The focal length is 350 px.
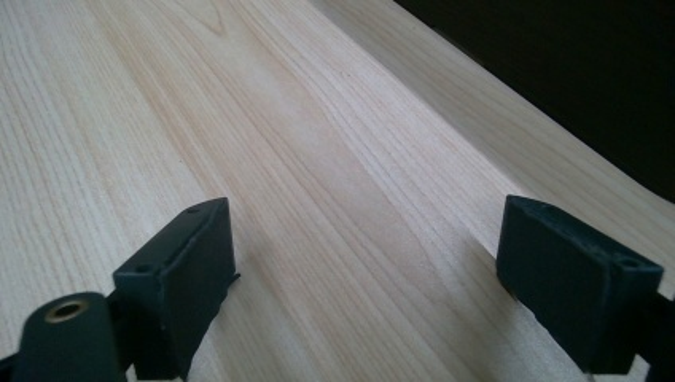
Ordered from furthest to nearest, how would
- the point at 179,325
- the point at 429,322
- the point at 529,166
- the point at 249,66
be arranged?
the point at 249,66 → the point at 529,166 → the point at 429,322 → the point at 179,325

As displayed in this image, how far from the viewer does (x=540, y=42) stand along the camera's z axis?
0.117m

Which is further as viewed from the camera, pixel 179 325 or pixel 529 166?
pixel 529 166

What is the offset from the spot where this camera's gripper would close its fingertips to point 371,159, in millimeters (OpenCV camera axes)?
(3, -19, 7)

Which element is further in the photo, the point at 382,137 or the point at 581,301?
the point at 382,137

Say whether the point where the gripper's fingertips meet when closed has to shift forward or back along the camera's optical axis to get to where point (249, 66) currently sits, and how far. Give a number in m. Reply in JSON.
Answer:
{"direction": "forward", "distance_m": 0.029}

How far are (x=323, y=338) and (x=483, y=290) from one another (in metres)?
0.047

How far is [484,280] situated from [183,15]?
166mm

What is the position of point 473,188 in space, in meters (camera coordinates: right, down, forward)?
(0.045, -0.001, 0.114)

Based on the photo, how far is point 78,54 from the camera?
144mm

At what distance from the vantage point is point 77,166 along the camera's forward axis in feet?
0.387

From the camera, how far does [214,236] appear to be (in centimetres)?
7.8

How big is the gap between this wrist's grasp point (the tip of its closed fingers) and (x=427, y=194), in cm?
2.2

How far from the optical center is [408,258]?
10.3 cm

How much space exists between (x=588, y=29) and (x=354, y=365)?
11.9 cm

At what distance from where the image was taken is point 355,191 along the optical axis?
113 mm

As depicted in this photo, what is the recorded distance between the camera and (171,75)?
0.456 feet

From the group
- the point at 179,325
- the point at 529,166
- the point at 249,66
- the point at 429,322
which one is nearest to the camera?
the point at 179,325

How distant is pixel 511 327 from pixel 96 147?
0.146m

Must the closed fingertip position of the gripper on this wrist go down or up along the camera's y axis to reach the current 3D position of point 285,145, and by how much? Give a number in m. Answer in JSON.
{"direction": "up", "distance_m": 0.025}

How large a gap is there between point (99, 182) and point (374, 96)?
102mm

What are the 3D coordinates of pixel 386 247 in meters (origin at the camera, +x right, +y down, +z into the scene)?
(0.015, 0.017, 0.104)

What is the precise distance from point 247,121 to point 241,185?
2.7cm

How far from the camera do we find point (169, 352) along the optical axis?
0.198 feet

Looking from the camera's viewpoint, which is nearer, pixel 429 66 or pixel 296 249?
pixel 296 249

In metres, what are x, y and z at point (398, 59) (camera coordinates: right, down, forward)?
(0.026, -0.055, 0.144)

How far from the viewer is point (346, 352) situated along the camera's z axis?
0.091 meters
